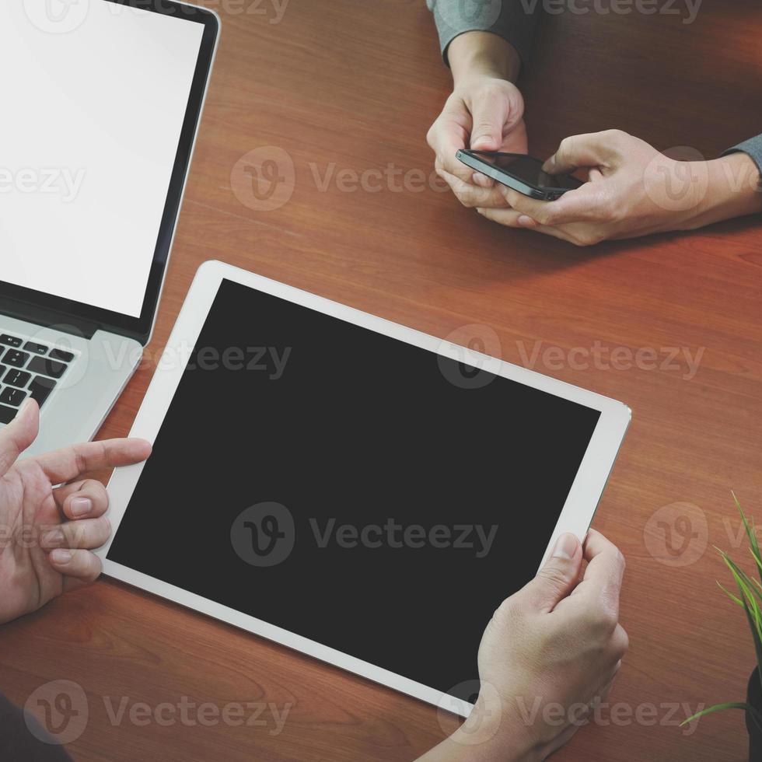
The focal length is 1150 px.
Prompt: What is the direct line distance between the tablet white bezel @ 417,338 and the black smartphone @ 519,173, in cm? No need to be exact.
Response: 19

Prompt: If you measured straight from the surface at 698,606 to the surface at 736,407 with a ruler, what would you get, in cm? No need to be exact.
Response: 17

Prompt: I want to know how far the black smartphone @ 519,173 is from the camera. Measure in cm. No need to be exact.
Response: 92

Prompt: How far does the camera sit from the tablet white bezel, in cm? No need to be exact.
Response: 81

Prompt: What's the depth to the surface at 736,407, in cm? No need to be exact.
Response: 87

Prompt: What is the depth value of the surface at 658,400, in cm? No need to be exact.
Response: 87

